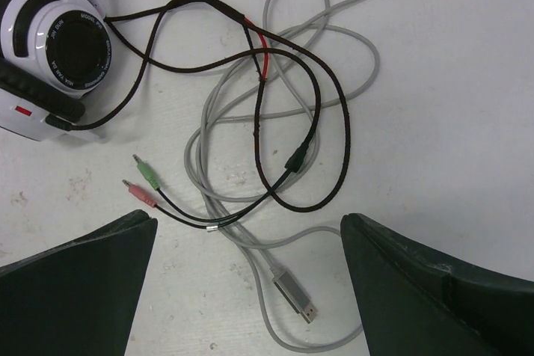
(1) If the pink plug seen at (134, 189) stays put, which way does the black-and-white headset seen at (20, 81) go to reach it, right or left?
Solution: Right
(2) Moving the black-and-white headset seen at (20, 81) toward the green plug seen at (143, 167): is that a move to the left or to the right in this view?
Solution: Right
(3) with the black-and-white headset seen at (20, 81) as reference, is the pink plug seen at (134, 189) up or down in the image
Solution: Down
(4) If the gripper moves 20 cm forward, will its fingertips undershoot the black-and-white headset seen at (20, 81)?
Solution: No
